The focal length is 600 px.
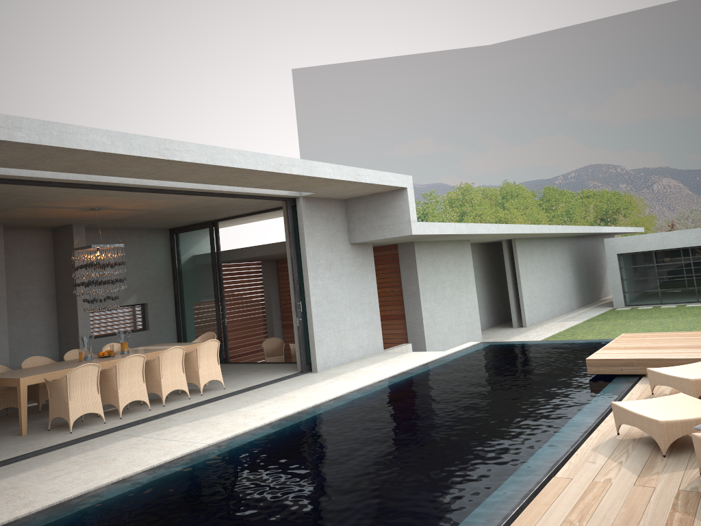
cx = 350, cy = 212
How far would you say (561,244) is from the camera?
24795 millimetres

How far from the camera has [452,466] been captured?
5.18m

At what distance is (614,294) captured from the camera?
24.2 metres

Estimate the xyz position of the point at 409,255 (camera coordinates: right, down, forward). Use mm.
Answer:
(1447, 1048, 14783)

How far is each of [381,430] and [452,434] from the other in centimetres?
84

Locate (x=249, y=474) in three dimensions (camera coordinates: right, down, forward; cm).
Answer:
(-93, 241, 556)

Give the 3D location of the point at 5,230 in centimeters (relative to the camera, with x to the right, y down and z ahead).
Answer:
(-661, 35, 1160)

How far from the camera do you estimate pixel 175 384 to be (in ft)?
30.9

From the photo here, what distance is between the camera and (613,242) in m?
24.3

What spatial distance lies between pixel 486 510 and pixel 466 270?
12.9m

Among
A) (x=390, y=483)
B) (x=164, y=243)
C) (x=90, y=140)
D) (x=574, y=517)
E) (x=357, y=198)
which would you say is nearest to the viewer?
(x=574, y=517)

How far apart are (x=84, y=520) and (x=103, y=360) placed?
16.1ft

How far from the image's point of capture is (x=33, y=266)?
39.2ft

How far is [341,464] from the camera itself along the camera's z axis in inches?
219

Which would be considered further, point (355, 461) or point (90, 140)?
point (90, 140)

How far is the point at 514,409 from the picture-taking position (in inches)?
273

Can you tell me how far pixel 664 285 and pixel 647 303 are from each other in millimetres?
932

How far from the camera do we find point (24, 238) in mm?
11880

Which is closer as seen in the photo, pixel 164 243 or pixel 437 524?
pixel 437 524

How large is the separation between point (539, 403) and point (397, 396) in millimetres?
1984

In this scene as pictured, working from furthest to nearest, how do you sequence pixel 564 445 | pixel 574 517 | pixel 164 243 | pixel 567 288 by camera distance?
pixel 567 288 → pixel 164 243 → pixel 564 445 → pixel 574 517

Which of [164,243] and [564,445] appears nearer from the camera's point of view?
[564,445]

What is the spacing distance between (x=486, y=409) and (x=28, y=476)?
16.3ft
